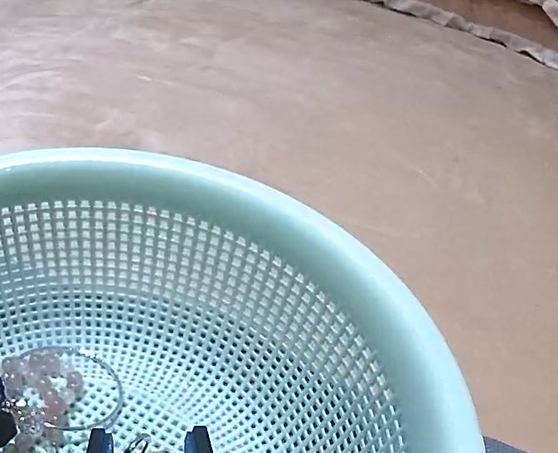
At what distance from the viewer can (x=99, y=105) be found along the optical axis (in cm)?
38.1

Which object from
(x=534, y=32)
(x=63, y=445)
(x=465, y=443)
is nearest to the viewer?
(x=465, y=443)

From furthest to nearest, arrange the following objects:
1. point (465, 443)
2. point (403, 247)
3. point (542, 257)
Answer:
1. point (542, 257)
2. point (403, 247)
3. point (465, 443)

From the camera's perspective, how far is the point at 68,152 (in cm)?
17.1

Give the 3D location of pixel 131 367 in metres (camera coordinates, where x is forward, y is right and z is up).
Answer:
(0.186, -0.056, -0.054)

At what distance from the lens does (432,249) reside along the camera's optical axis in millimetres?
295

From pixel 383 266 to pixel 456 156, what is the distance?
1.002 feet

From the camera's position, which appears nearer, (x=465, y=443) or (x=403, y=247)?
(x=465, y=443)

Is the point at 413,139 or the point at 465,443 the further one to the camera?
the point at 413,139

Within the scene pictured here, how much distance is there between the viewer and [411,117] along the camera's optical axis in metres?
0.472

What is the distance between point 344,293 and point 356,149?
0.819 feet

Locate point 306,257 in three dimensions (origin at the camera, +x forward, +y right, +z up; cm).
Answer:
(16.1, 0.9, -0.9)

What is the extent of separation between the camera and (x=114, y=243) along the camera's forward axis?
7.14 inches

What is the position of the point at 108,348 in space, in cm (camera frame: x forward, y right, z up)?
(18.8, -6.7, -4.8)

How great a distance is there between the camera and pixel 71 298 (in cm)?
18.6

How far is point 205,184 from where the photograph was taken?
0.173m

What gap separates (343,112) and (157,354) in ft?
1.029

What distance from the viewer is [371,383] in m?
0.137

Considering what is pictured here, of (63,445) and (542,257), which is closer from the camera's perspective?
(63,445)

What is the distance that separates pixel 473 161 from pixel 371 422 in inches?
13.34

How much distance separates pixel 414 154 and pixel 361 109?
8.1cm

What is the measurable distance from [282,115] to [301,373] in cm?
28.6

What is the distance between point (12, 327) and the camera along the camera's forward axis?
0.178 metres
